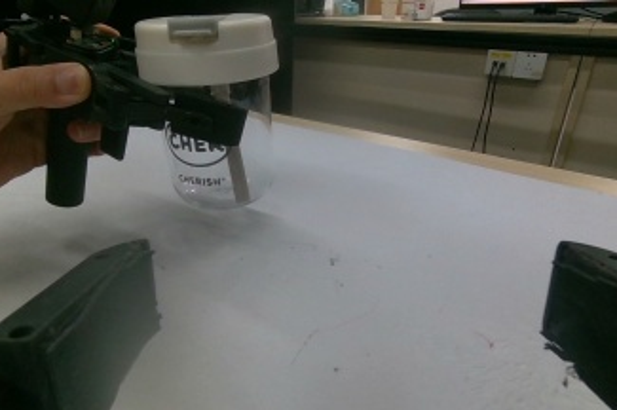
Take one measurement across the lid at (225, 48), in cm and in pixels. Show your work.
True span ≈ 7.7 cm
Edge pixels: (137, 54), (276, 45)
Apparent span = √((276 - 137)² + (54 - 45)²) = 139 px
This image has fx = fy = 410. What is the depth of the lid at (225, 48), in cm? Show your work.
Distance = focal length × true span / apparent span = 410 × 7.7 / 139 = 22.7 cm
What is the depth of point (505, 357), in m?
0.191
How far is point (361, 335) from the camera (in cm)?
20.6
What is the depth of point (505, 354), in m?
0.193
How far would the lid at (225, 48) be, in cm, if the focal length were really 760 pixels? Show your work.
Distance = focal length × true span / apparent span = 760 × 7.7 / 139 = 42.1 cm
